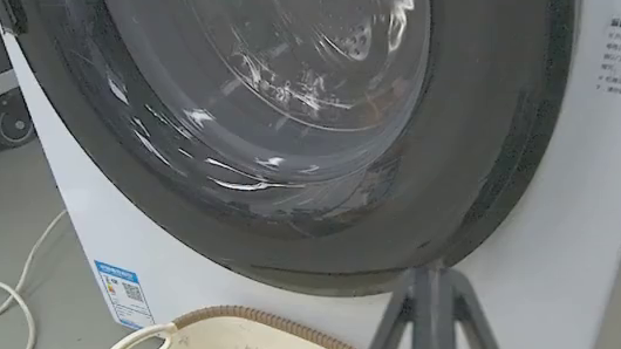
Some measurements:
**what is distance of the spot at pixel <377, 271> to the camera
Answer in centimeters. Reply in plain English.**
The spot at pixel <377, 271> appears at a camera distance of 46 centimeters.

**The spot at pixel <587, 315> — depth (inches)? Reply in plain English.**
Looking through the camera, the spot at pixel <587, 315> is about 17 inches away.

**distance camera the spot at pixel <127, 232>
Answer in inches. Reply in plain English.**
In camera coordinates, the spot at pixel <127, 232> has a depth of 28 inches.

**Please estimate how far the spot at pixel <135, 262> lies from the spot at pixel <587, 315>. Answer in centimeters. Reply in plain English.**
The real-world distance between the spot at pixel <135, 262> and the spot at pixel <587, 315> is approximately 52 centimeters.

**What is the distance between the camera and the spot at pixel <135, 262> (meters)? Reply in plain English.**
Relative to the camera, the spot at pixel <135, 262> sits at a depth of 0.73 meters.

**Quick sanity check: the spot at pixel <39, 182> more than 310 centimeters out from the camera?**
No

